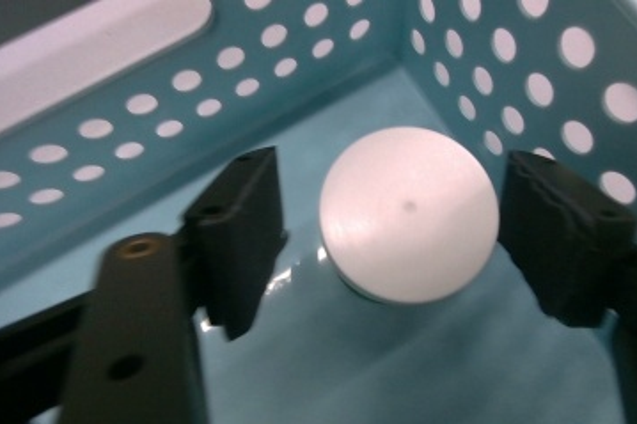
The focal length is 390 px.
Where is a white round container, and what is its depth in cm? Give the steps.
Location: (408, 213)
Edges: (320, 214), (497, 214)
Size in the image = 497 - 320 = 177 px
Actual size: about 3.9 cm
Depth = focal length * actual size / size in the image = 390 * 3.9 / 177 = 8.6 cm
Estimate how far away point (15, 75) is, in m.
0.089
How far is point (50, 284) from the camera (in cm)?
13.8
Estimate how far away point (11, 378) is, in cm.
5.6
